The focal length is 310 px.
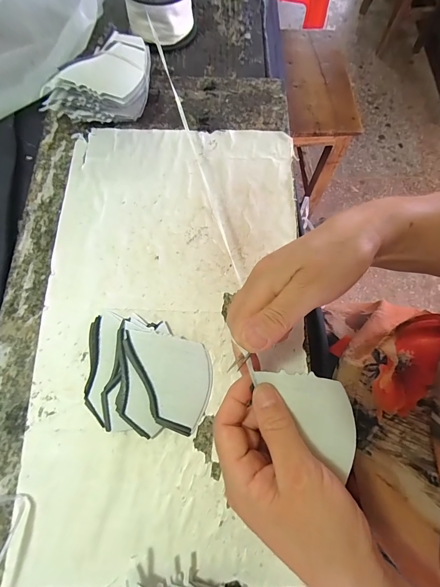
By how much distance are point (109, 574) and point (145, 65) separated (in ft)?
1.59

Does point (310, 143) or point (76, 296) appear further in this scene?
point (310, 143)

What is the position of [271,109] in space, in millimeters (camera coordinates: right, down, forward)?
(64, -230, 388)

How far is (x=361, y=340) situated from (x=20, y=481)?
1.267 ft

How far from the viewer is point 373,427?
32.2cm

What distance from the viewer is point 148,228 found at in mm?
330

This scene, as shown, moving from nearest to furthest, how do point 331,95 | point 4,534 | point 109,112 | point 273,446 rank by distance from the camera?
point 273,446
point 4,534
point 109,112
point 331,95

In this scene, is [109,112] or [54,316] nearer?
[54,316]

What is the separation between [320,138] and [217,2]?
1.149ft

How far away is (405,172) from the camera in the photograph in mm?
1282

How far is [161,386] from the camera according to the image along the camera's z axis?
0.875 ft

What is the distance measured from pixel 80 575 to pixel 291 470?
7.56 inches

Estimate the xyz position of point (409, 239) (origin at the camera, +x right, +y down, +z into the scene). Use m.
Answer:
(0.144, -0.041, 0.235)

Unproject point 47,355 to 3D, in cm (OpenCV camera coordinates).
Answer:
(-16.1, 5.7, 28.9)

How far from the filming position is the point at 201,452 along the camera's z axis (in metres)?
0.27

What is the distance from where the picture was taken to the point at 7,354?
11.27 inches

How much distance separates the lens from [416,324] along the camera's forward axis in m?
0.36

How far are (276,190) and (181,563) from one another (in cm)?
35.8

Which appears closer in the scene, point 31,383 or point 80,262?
point 31,383

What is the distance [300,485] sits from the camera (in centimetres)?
17.9

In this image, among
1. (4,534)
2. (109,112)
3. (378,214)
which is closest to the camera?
(378,214)

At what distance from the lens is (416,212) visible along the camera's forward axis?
0.760ft

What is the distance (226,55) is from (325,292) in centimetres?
40.2
